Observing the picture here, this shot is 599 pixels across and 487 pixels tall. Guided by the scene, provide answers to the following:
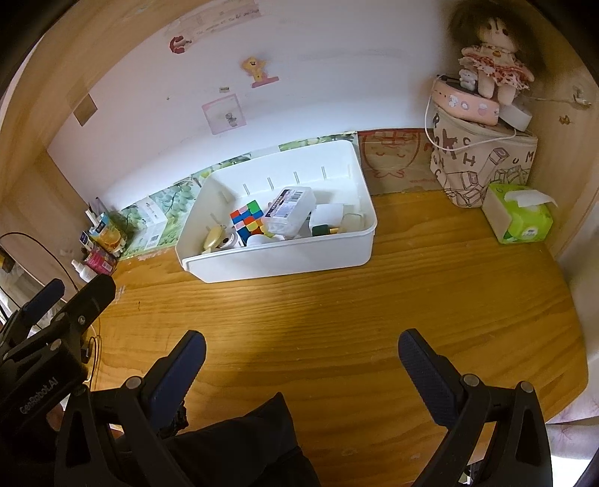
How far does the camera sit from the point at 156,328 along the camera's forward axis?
1.209 feet

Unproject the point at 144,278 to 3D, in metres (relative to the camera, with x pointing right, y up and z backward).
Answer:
(-0.378, -0.033, -0.458)

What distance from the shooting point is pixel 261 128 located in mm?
381

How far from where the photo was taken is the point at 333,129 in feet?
1.264

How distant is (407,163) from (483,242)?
0.240m

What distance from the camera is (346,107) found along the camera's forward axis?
346 mm

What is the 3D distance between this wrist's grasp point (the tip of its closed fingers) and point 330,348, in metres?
0.175

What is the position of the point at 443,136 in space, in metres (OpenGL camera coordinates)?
(0.246, 0.224, -0.306)

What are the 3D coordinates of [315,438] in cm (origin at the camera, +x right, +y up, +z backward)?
(1.5, -21.1, -22.2)

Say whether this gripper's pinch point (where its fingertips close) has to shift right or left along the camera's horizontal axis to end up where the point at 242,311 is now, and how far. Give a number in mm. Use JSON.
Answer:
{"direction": "left", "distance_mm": 96}

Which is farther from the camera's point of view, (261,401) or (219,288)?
(219,288)

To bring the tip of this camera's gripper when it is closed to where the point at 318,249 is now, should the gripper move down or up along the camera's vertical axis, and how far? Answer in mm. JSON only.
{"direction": "up", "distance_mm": 56}

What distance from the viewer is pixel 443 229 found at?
33.9 centimetres

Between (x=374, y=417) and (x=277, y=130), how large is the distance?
1.593 ft

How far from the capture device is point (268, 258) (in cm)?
31.7

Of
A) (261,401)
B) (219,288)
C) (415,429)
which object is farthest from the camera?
(219,288)

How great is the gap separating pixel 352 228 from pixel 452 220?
187 mm

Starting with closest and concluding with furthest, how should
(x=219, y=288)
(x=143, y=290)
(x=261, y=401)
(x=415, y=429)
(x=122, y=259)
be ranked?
(x=415, y=429)
(x=261, y=401)
(x=219, y=288)
(x=143, y=290)
(x=122, y=259)

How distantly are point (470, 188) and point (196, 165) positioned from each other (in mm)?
549

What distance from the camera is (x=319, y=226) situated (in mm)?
357

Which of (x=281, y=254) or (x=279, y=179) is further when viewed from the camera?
(x=279, y=179)

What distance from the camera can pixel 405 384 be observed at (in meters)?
0.234

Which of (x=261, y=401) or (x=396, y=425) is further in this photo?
(x=261, y=401)

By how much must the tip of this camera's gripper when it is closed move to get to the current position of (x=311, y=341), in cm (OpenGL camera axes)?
(1.0, -6.6, -16.7)

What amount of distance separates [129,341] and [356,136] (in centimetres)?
62.3

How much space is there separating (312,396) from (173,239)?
46.9 centimetres

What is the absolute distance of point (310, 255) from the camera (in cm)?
31.1
